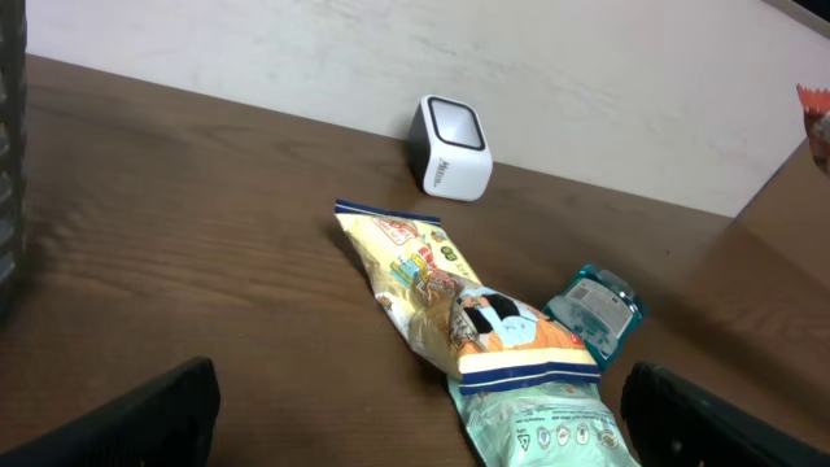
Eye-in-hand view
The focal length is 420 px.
From the camera's angle, does the small teal packet located at 601,310 head right if it's pushed at the white barcode scanner located at 450,161? -> no
If you scatter-plot the objects' pixel coordinates on matplotlib's default y-up axes without inverting them, which of the white barcode scanner located at 450,161 or the small teal packet located at 601,310 is plotted lower? -> the white barcode scanner
If the items were numbered upward starting from the bottom of the picture, which of the white barcode scanner located at 450,161 or the small teal packet located at 601,310 gets the larger number? -> the white barcode scanner
If a robot mixed up left and right and fetched what it thought was the left one of the white barcode scanner located at 450,161 and the small teal packet located at 601,310 in this image, which would it bring, the small teal packet located at 601,310 or the white barcode scanner located at 450,161? -> the small teal packet
